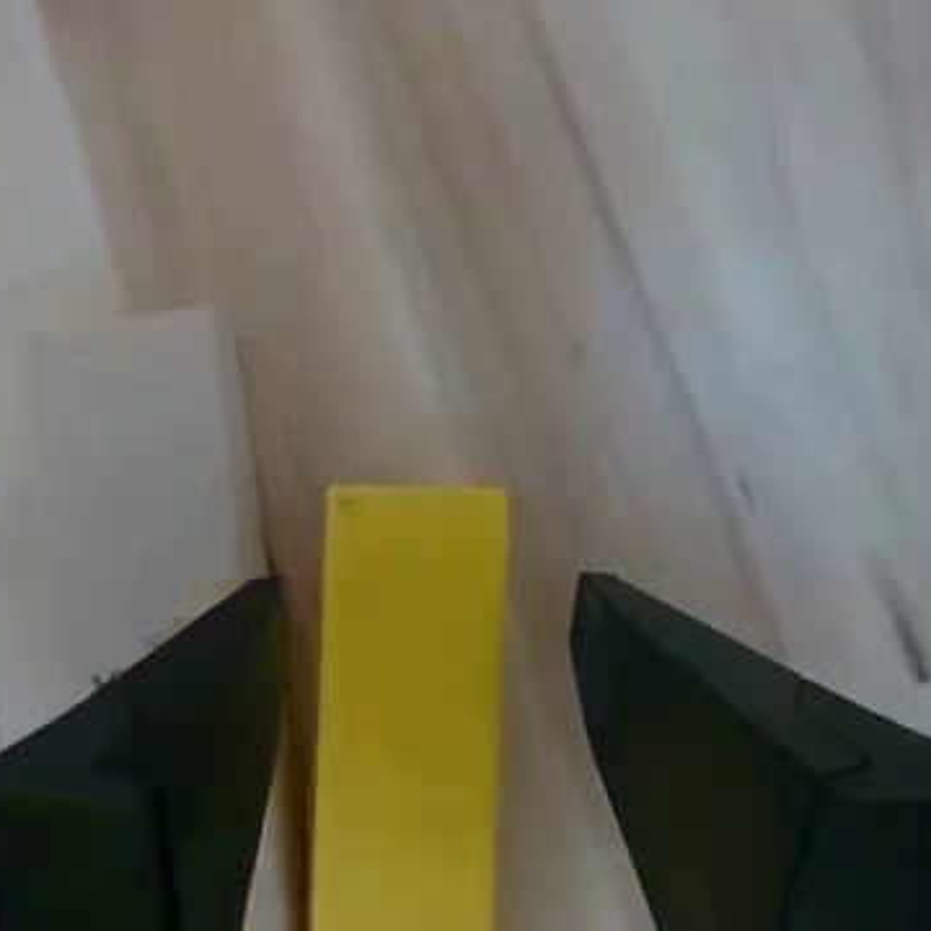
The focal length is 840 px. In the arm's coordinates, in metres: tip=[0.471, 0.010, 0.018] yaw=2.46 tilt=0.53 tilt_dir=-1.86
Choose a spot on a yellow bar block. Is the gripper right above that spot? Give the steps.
Yellow bar block: at (415, 699)
Spot straight below the gripper: (430, 611)
Gap right in the picture ~ -0.002 m
Gap up in the picture ~ -0.012 m
Picture right, in the arm's axes = (cos(yaw), sin(yaw)) = (cos(2.46), sin(2.46)) = (-0.777, 0.630)
Picture up, in the arm's axes = (-sin(yaw), cos(yaw)) = (-0.630, -0.777)
Move = gap right * picture right + gap up * picture up = -0.002 * (-0.777, 0.630) + (-0.012) * (-0.630, -0.777) = (0.009, 0.008) m
Goal = tip + move = (0.471, 0.010) + (0.009, 0.008) = (0.480, 0.018) m
Distance to move = sqrt(0.009**2 + 0.008**2) = 0.012 m
Lined up (within 0.02 m)? 0.012 < 0.02, so yes
